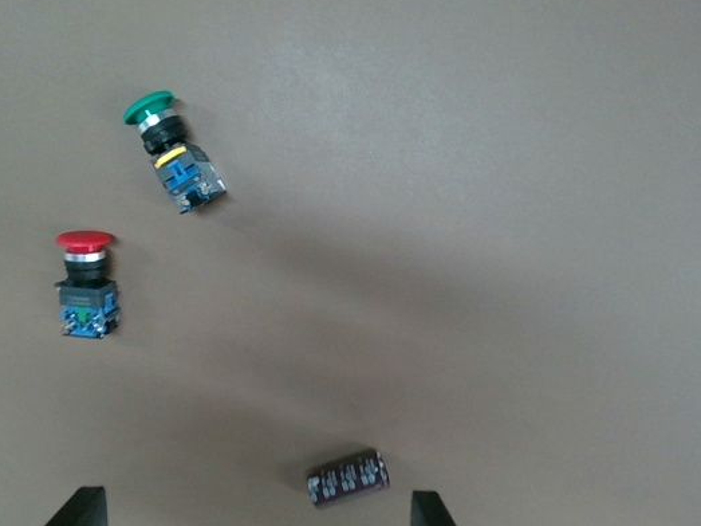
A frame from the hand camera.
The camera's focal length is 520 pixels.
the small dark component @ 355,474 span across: 2.9 cm.
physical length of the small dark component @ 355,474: 6.5 cm.
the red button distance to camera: 37.3 cm.
